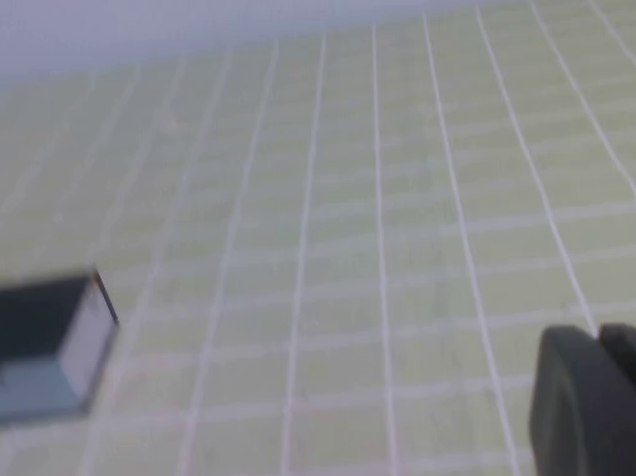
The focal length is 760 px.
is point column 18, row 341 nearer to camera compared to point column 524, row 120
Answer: Yes
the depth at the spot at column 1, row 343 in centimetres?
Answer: 38.8
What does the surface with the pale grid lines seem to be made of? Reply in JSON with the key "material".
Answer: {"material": "tile"}
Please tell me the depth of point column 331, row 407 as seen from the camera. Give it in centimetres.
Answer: 36.2
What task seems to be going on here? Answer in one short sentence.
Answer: No clear task can be made out, as the gripper isn't holding anything that can be seen.
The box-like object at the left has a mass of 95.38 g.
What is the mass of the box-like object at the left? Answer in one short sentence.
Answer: Its mass is 95.38 g.
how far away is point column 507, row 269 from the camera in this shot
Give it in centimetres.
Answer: 42.4
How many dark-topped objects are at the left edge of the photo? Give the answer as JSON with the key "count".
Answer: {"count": 1}
